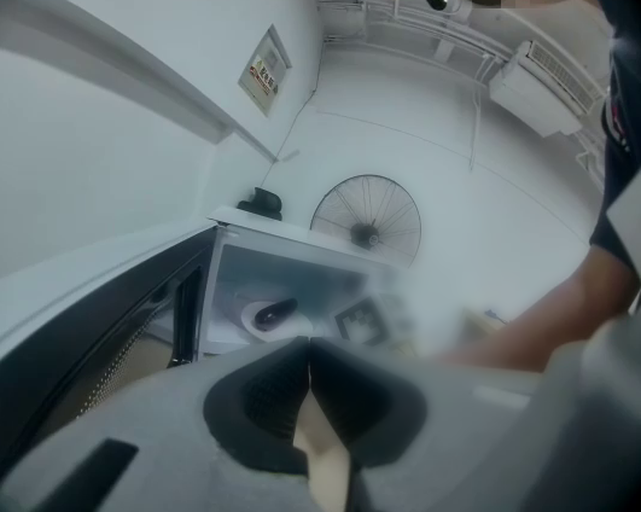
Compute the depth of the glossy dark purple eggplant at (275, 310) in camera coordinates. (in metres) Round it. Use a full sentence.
The glossy dark purple eggplant at (275, 310) is at a depth of 0.37 m.
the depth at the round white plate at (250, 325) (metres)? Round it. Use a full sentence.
Measured from the camera, the round white plate at (250, 325) is 0.35 m away.
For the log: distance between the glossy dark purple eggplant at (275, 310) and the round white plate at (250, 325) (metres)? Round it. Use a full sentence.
The estimated distance from the round white plate at (250, 325) to the glossy dark purple eggplant at (275, 310) is 0.06 m.
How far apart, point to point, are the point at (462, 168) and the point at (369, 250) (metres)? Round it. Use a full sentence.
The point at (369, 250) lies at a distance from the point at (462, 168) of about 1.35 m.
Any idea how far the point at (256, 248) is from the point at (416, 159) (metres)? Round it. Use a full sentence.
Going straight from the point at (256, 248) to the point at (416, 159) covers 1.83 m.
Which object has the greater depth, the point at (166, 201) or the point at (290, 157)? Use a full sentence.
Of the point at (166, 201) and the point at (290, 157), the camera is farther from the point at (290, 157).
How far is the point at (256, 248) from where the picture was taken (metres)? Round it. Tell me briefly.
The depth of the point at (256, 248) is 0.26 m.
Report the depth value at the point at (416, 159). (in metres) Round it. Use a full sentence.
The camera sees the point at (416, 159) at a depth of 1.50 m.
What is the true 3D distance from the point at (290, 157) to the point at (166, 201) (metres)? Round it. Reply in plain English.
Straight-line distance, the point at (290, 157) to the point at (166, 201): 1.21 m.
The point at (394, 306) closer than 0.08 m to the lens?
Nope
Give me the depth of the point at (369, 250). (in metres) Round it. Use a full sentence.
Relative to the camera, the point at (369, 250) sits at a depth of 1.19 m.
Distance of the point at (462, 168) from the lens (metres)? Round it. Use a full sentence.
In camera coordinates, the point at (462, 168) has a depth of 1.44 m.
